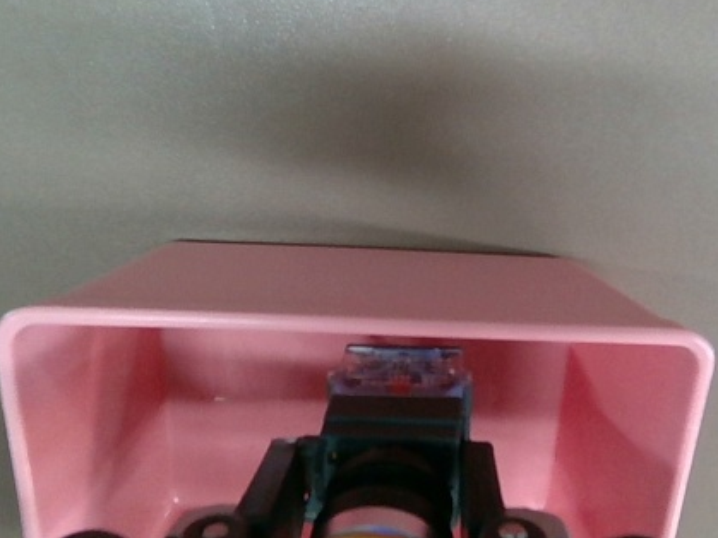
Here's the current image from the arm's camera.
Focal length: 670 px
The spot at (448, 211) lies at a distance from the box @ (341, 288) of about 6cm.
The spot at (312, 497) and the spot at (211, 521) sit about 3cm from each other.
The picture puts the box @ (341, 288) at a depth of 16cm.
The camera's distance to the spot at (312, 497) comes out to 15cm.
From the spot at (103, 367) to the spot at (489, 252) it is 11cm.
